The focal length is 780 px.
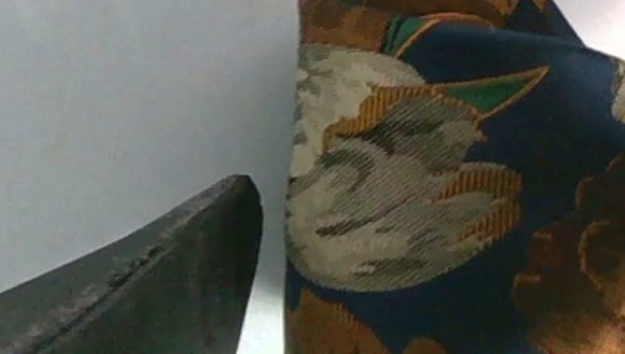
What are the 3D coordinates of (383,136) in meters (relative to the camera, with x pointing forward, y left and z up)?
(0.116, -0.011, 0.006)

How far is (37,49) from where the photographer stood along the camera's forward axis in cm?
14.3

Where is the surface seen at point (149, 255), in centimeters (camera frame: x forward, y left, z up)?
(10.8, 2.0, -1.0)

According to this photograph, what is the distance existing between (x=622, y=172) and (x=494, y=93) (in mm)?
27

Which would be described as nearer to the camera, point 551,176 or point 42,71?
point 551,176

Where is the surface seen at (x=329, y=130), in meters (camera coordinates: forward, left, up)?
(0.121, -0.003, 0.007)

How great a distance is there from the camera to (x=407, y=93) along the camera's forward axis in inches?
4.52

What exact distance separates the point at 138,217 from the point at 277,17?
48mm

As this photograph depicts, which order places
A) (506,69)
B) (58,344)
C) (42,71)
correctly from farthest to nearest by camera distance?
(42,71) > (506,69) > (58,344)

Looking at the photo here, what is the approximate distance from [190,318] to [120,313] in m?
0.02

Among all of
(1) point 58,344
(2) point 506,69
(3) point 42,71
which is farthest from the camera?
(3) point 42,71

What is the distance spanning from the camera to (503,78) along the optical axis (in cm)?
11.1

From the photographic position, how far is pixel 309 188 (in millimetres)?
125

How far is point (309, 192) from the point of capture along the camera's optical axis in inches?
4.92

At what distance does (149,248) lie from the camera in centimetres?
11.1

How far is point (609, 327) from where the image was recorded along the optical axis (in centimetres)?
12.2

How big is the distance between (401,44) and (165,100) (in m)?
0.06

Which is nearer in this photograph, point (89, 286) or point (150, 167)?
point (89, 286)

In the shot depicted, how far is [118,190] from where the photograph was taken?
0.15 meters

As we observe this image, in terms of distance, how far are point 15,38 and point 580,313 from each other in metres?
0.10

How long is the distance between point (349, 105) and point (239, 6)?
51 millimetres

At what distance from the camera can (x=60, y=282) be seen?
101mm
